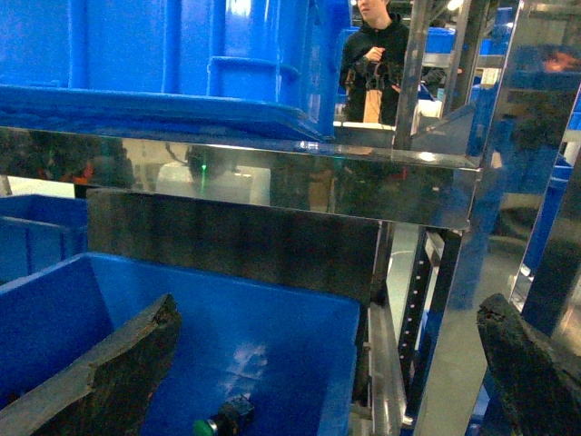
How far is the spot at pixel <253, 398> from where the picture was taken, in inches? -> 21.3 in.
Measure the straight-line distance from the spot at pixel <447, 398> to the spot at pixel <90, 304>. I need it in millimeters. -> 576 mm.
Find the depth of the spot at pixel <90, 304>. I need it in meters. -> 0.611 m.
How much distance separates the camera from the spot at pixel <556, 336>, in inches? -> 10.1 in.
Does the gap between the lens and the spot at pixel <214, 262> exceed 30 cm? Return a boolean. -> True
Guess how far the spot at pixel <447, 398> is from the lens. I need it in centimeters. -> 25.5 cm.
